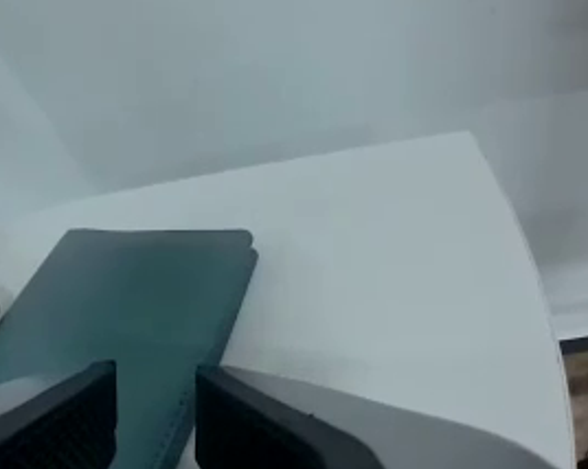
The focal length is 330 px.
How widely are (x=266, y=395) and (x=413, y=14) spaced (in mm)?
309

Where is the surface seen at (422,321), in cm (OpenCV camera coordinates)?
(7.2, 4.7, 19.3)

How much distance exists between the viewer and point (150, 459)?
0.150 m

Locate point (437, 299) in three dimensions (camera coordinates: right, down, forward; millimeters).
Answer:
(83, 37, 200)

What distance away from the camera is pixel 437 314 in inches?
7.63

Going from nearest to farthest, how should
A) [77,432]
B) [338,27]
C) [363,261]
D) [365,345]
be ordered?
1. [77,432]
2. [365,345]
3. [363,261]
4. [338,27]

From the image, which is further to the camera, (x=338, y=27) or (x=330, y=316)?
(x=338, y=27)

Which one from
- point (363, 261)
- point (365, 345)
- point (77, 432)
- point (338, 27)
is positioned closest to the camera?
point (77, 432)

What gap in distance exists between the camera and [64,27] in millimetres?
235

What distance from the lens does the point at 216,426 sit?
0.091 metres

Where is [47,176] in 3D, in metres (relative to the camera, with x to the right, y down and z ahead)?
(-0.299, -0.070, 0.327)

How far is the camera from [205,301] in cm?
20.8

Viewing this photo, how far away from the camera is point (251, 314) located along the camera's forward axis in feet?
0.714

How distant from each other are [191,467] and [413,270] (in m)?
0.169

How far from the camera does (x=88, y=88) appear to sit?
28.5cm

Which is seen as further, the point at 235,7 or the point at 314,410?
the point at 235,7

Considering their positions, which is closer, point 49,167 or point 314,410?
point 314,410

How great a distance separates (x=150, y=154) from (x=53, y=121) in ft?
0.415

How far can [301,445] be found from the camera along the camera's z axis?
65 mm

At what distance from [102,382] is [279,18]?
306 millimetres

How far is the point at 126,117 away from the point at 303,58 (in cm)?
19.7

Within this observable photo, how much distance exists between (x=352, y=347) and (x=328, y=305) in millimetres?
31

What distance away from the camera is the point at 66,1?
0.219 meters
